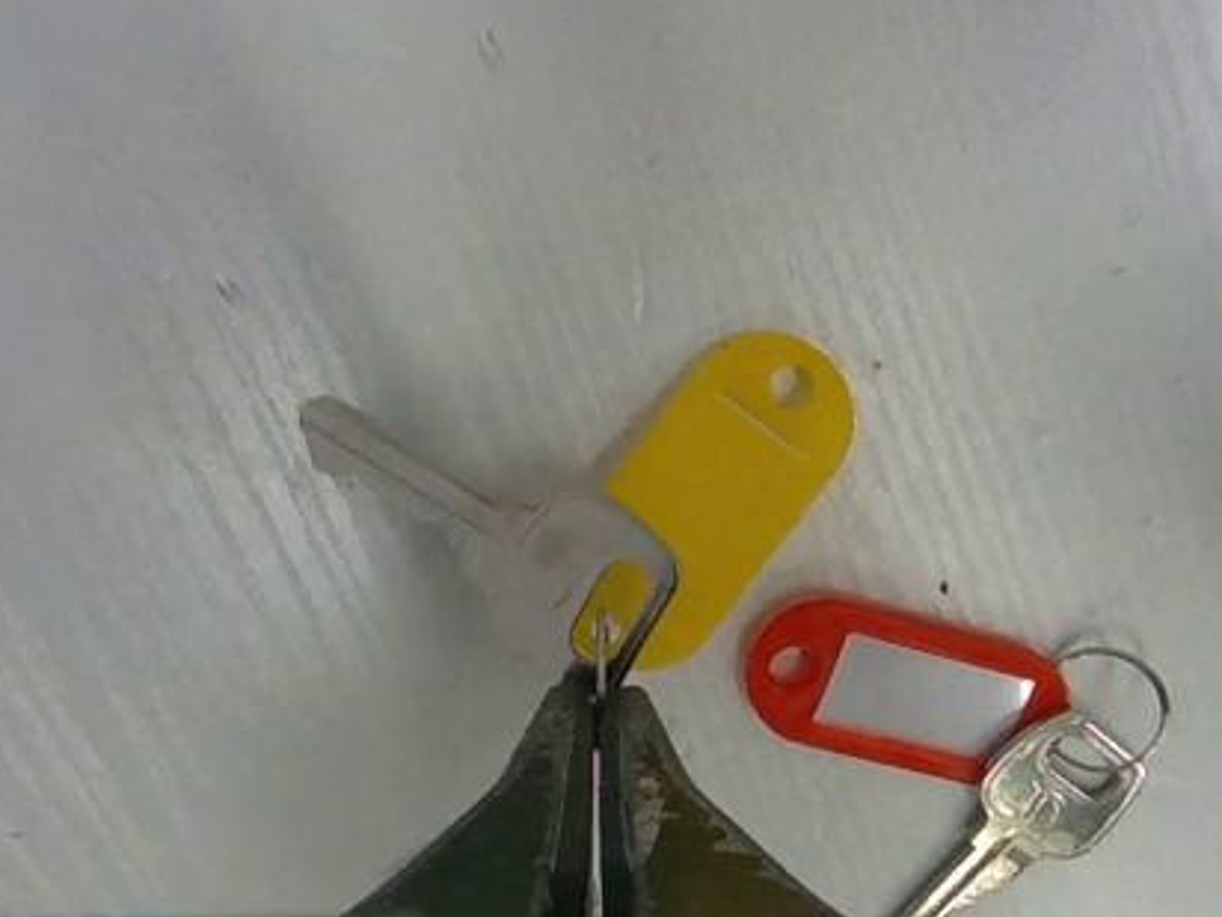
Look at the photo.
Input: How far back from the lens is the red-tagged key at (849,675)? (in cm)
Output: 16.1 centimetres.
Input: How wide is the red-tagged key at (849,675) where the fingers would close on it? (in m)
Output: 0.022 metres.
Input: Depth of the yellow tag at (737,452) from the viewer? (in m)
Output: 0.151 metres.
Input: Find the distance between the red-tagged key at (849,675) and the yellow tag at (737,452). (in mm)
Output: 36 millimetres.
